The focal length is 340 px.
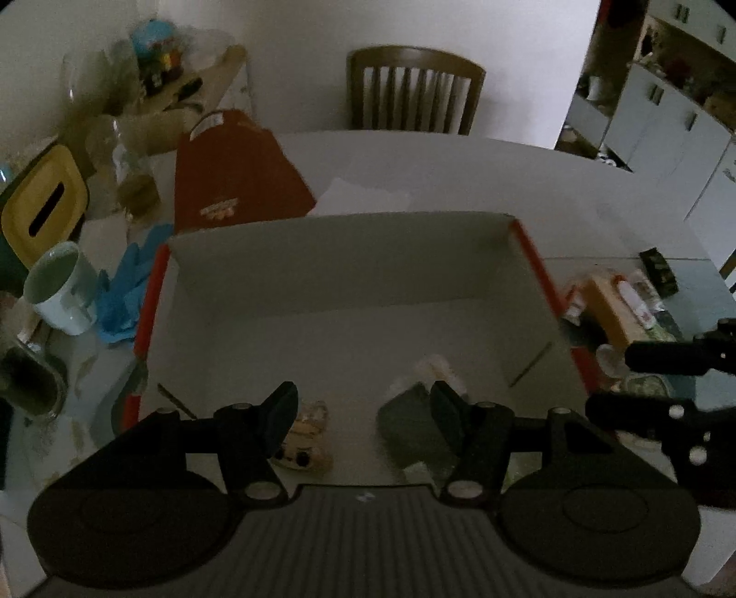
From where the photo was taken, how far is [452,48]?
3.028 feet

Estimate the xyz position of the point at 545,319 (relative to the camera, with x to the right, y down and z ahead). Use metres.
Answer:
(0.130, 0.010, 0.222)

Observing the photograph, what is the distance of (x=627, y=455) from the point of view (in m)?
0.058

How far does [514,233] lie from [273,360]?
0.753 ft

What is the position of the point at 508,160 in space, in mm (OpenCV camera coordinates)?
(250, -251, 520)

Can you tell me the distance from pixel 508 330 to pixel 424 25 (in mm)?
1110

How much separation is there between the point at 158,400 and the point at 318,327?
6.30 inches

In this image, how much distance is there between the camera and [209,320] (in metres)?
0.295

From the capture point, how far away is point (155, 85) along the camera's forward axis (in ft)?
2.070

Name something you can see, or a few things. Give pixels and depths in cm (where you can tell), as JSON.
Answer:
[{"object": "glass jar", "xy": [123, 169]}, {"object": "red bag", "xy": [234, 175], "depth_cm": 37.9}, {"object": "yellow-lidded container", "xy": [41, 202]}, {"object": "wooden chair", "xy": [414, 92], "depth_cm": 104.5}, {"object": "open cardboard box", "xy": [340, 257], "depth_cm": 27.3}, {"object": "pale mug", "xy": [60, 289]}]

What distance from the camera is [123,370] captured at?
27.2 centimetres

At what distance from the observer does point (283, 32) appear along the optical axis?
816 mm

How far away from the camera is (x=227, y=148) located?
39.4 centimetres

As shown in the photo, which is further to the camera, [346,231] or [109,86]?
[109,86]

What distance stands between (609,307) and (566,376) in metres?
0.162

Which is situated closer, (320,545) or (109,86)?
(320,545)

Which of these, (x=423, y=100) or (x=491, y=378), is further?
(x=423, y=100)

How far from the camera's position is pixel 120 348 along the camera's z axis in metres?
0.284
